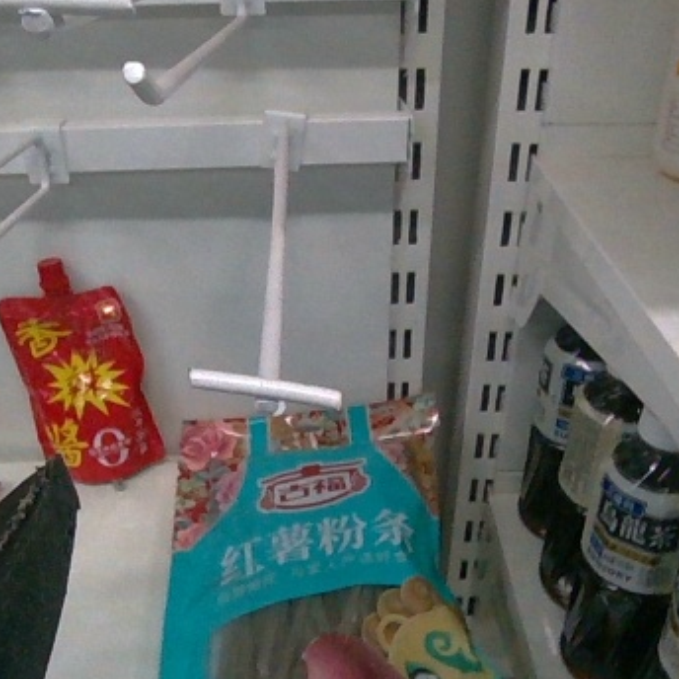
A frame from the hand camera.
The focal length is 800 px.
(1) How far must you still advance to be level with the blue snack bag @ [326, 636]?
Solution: I'd say 21 cm.
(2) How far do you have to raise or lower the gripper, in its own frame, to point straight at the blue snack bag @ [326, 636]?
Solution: The gripper should go 29 cm down.
